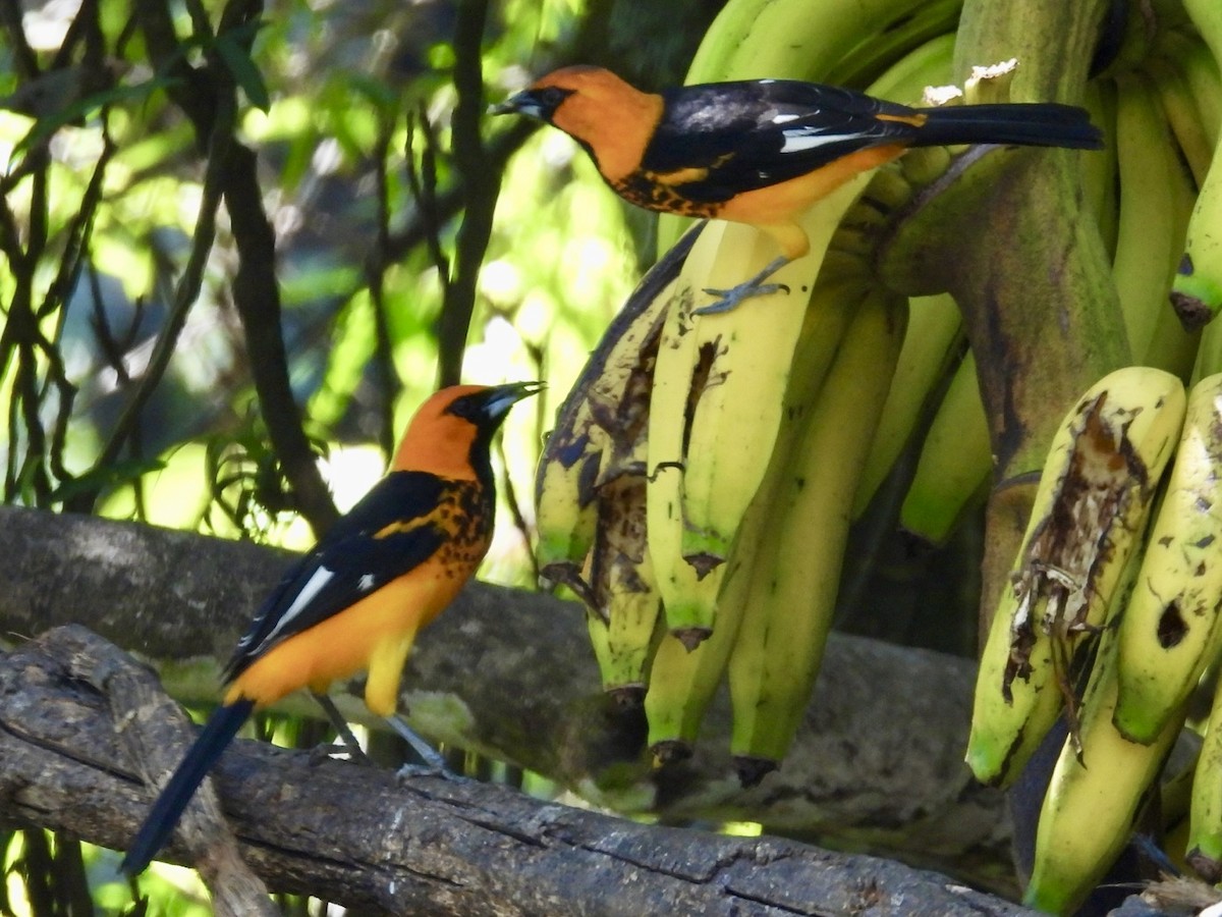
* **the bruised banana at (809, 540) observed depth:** 100.1 cm
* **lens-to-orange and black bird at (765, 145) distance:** 94.3 cm
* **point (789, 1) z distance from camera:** 101.7 cm
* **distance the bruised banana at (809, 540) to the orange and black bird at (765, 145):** 15.9 cm
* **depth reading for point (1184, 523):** 78.8 cm
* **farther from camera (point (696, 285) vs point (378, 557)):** Point (378, 557)
